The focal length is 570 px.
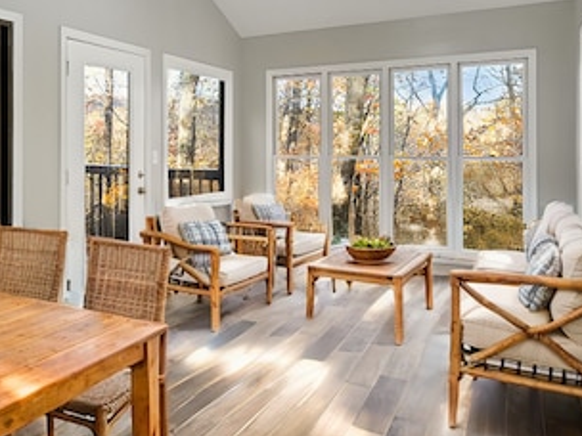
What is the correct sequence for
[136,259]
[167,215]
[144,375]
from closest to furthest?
[144,375], [136,259], [167,215]

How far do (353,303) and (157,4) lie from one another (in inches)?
126

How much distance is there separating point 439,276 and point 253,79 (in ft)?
9.94

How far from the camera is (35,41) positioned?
3780 millimetres

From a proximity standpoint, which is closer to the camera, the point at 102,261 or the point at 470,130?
the point at 102,261

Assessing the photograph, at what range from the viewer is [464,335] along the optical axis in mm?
2903

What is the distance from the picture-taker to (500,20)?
18.7ft

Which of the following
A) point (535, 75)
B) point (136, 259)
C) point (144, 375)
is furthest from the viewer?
point (535, 75)

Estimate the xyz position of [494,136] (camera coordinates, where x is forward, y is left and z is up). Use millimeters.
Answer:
(5908, -1994, 835)

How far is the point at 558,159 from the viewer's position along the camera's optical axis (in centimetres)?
564

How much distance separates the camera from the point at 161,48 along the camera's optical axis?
522 cm

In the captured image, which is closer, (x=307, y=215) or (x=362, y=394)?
(x=362, y=394)

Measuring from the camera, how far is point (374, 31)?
6.17m

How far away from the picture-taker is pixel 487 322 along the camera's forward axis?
286 centimetres

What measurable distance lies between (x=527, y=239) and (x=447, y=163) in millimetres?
1361

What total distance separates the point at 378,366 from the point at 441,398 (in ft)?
1.48

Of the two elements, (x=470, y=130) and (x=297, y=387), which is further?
(x=470, y=130)

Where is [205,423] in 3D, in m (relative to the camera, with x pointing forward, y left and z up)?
(2.71, 0.40, -0.92)

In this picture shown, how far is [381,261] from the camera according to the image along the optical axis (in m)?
4.30

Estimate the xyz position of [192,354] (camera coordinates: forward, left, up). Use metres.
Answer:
(3.54, 0.61, -0.81)

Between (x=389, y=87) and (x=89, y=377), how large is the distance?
5249 mm

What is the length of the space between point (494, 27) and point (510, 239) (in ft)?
6.88

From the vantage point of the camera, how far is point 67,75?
411 cm
